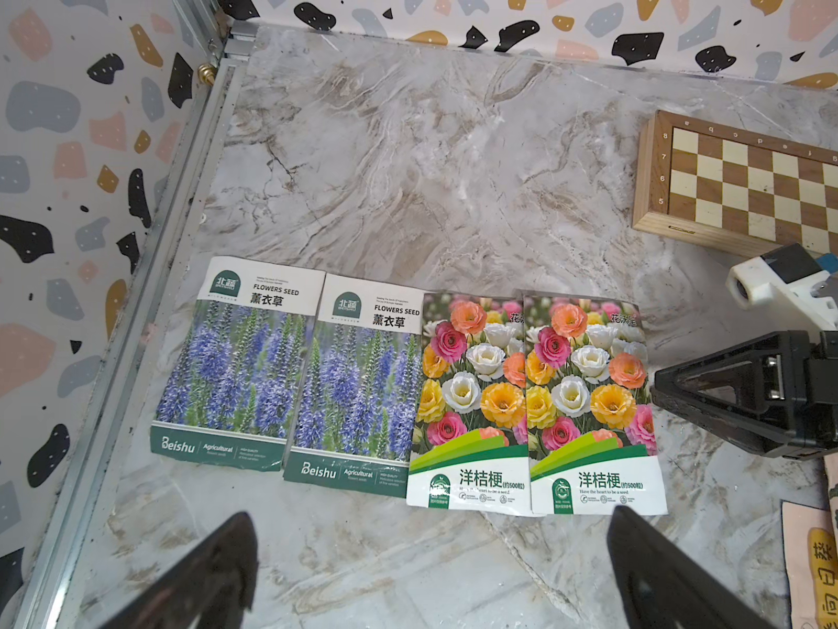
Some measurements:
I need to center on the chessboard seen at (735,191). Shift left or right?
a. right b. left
a
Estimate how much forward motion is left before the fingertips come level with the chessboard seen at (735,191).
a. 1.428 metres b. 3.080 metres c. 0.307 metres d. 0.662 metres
c
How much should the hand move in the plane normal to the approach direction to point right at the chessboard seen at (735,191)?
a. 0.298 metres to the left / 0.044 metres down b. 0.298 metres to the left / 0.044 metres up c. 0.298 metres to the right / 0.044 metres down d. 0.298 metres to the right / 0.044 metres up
d
